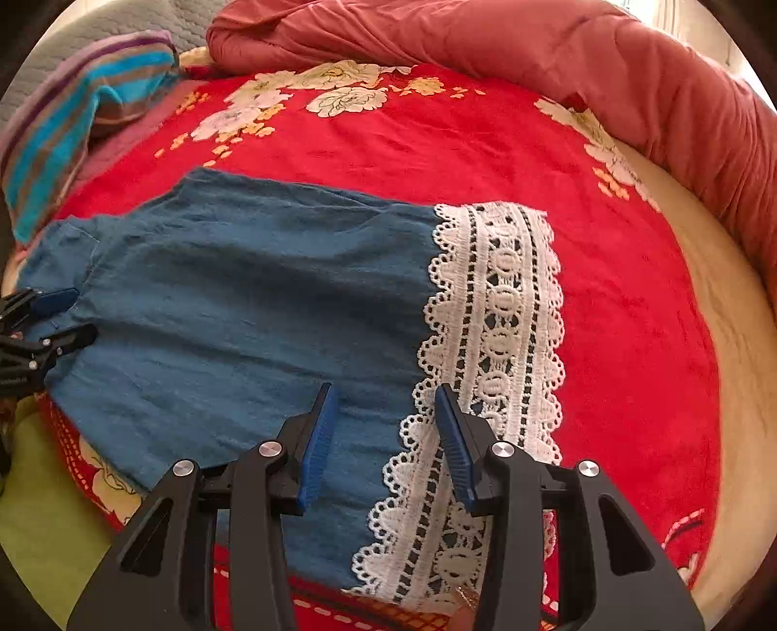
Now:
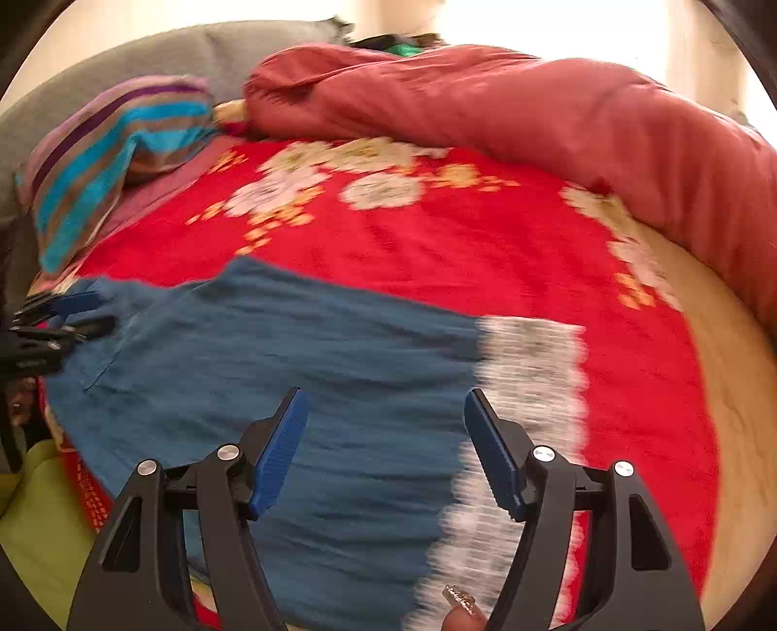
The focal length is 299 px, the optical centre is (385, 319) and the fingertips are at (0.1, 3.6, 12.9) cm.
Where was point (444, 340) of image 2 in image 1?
[406, 214]
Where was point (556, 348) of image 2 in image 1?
[525, 222]
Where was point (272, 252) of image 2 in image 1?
[236, 160]
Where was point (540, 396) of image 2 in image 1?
[509, 274]
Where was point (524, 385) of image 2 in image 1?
[491, 259]
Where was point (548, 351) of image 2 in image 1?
[516, 225]
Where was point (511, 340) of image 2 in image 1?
[476, 214]
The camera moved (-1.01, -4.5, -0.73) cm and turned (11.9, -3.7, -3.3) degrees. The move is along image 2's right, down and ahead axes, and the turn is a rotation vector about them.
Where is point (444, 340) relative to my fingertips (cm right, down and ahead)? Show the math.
Match in image 1: (406, 214)
Lens distortion: too large to triangulate
Depth by eye ≈ 19.3 cm
Right of the camera = (x - centre x) * depth / focal length = (444 - 385) * 19.3 / 299 = 3.8 cm
Down from the camera = (y - centre y) * depth / focal length = (340 - 319) * 19.3 / 299 = 1.4 cm
From the fingertips = (right, down, depth) - fingertips = (3.8, 1.4, 19.3) - (0.1, 3.6, 12.9) = (3.7, -2.2, 6.4) cm
Between the fingers? no
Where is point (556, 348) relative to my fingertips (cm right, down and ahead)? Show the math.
Match in image 1: (525, 222)
Lens distortion: too large to triangulate
Depth by eye ≈ 16.5 cm
Right of the camera ≈ 10.8 cm
Down from the camera ≈ 1.8 cm
From the fingertips = (right, down, depth) - fingertips = (10.8, 1.8, 16.5) - (0.1, 3.6, 12.9) = (10.7, -1.8, 3.6) cm
Between the fingers? no
